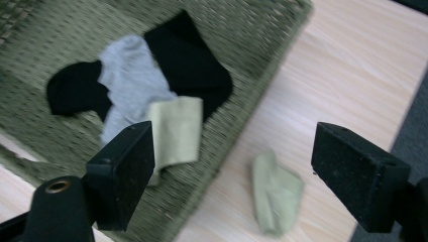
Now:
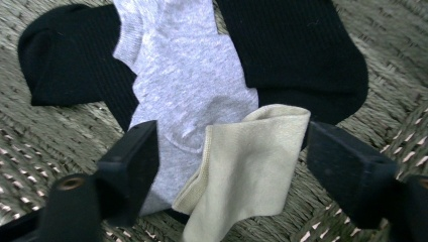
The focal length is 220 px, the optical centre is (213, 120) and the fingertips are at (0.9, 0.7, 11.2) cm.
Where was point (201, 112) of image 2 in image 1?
[144, 104]
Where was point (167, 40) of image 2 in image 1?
[127, 73]
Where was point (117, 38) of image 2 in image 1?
[101, 73]
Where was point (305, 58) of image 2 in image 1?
[198, 74]
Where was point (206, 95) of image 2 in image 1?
[147, 95]
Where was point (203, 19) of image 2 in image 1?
[145, 62]
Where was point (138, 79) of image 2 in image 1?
[112, 92]
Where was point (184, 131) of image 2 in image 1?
[135, 113]
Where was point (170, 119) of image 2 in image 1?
[128, 108]
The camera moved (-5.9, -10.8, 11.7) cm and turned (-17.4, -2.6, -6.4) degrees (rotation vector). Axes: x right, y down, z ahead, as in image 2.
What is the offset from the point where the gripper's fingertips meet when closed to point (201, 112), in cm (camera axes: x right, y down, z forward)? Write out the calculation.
In image 1: (144, 104)
Lens distortion: small
Without the rotation = (144, 104) rotated by (17.4, 2.6, 6.4) degrees = (156, 26)
Parallax in y = 26 - 112 = -86 px
Pixels from centre = 26 - 120 = -94 px
Depth = (focal length · move down - pixels from centre · move ahead) / parallax = (220 · (-10.8) - (-94) · 11.7) / (-86) = (-2376 - (-1099.8)) / (-86) = -1276.2 / (-86) = 14.8 cm
Right of the camera = (x - centre x) · depth / focal length = (201 - 213) · 14.8 / 220 = -0.8 cm
Down from the camera = (y - centre y) · depth / focal length = (112 - 120) · 14.8 / 220 = -0.5 cm
From the fingertips = (right, down, depth) - fingertips = (-0.8, -0.5, 14.8) - (0.9, 0.7, 11.2) = (-1.7, -1.2, 3.6) cm
If I closed now, would that point be between the fingertips? no
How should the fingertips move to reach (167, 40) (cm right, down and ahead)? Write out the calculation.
In image 1: (127, 73)
Lens distortion: small
Without the rotation = (127, 73) rotated by (17.4, 2.6, 6.4) degrees = (139, -13)
Parallax in y = -13 - 40 = -53 px
Pixels from centre = -13 - 120 = -133 px
Depth = (focal length · move down - pixels from centre · move ahead) / parallax = (220 · (-10.8) - (-133) · 11.7) / (-53) = (-2376 - (-1556.1)) / (-53) = -819.9 / (-53) = 15.5 cm
Right of the camera = (x - centre x) · depth / focal length = (167 - 213) · 15.5 / 220 = -3.2 cm
Down from the camera = (y - centre y) · depth / focal length = (40 - 120) · 15.5 / 220 = -5.6 cm
From the fingertips = (right, down, depth) - fingertips = (-3.2, -5.6, 15.5) - (0.9, 0.7, 11.2) = (-4.1, -6.3, 4.3) cm
If I closed now, would that point be between the fingertips? no
